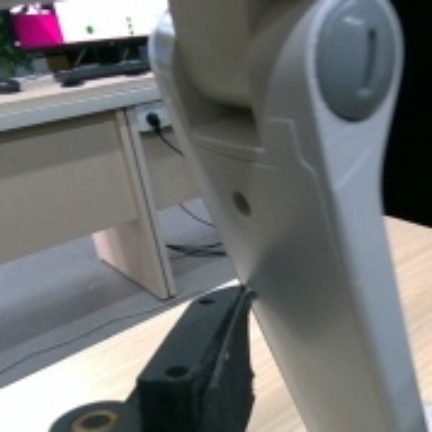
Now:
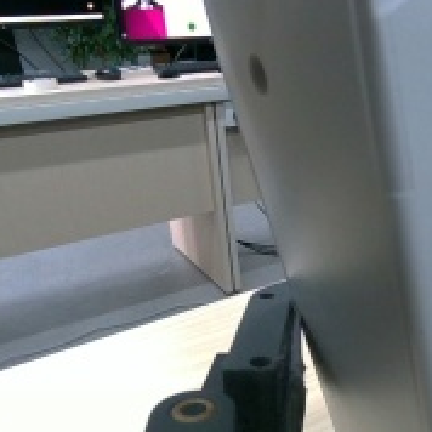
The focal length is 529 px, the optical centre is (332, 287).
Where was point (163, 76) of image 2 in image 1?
[67, 84]
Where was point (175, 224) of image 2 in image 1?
[99, 236]
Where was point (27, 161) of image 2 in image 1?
out of view
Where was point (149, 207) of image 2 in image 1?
[69, 222]
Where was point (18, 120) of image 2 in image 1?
out of view
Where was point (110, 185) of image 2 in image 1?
[24, 204]
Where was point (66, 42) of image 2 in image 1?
out of view
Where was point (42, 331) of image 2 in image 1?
out of view
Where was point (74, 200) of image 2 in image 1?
out of view
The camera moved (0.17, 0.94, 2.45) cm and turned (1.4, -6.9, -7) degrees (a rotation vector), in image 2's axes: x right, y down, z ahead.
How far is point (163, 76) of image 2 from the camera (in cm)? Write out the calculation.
Match in image 1: (67, 84)
Lens distortion: small
With the camera's turn undone = (67, 84) rotated by (-1.4, 6.9, 7) degrees = (168, 83)
Disparity in y = 83 - 76 = 7 px, too small to triangulate
Depth by eye ≈ 164.5 cm
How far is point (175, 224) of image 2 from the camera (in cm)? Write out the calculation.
Match in image 1: (99, 236)
Lens distortion: small
With the camera's turn undone = (99, 236) rotated by (-1.4, 6.9, 7) degrees = (179, 228)
Disparity in x = 179 - 175 = 4 px, too small to triangulate
Depth by eye ≈ 226.0 cm
